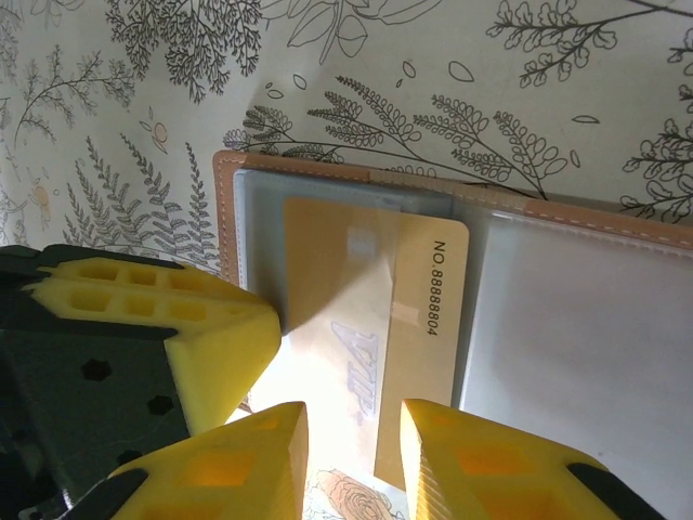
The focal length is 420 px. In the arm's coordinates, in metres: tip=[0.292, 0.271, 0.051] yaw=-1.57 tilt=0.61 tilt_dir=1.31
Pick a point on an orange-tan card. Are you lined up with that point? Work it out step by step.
Orange-tan card: pixel (357, 293)
Going straight down, the gripper lands at: (410, 365)
Error right in the image: about -0.016 m
Error up in the image: about 0.018 m
Image right, in the arm's axes = (cos(yaw), sin(yaw)) = (cos(-1.57), sin(-1.57)) = (0.001, -1.000)
Image up, in the arm's axes = (-sin(yaw), cos(yaw)) = (1.000, 0.001)
Move = error right * image right + error up * image up = -0.016 * (0.001, -1.000) + 0.018 * (1.000, 0.001) = (0.018, 0.016) m
Target = tip + move = (0.292, 0.271) + (0.018, 0.016) = (0.310, 0.287) m
Distance to move = sqrt(0.018^2 + 0.016^2) = 0.024 m
Lined up (within 0.02 m)? 0.024 >= 0.02, so no
